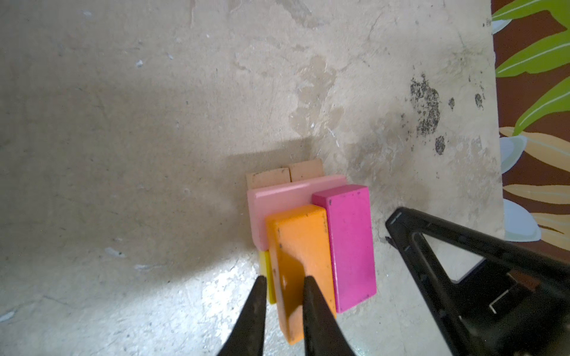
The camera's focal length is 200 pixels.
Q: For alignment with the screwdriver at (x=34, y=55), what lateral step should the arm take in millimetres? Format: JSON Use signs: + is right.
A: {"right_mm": null}
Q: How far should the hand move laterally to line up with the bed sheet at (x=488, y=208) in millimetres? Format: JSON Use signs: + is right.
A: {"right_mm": null}
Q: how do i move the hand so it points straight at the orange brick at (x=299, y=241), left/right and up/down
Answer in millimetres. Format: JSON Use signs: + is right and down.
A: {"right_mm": 8, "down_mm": -20}
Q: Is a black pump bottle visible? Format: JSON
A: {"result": false}
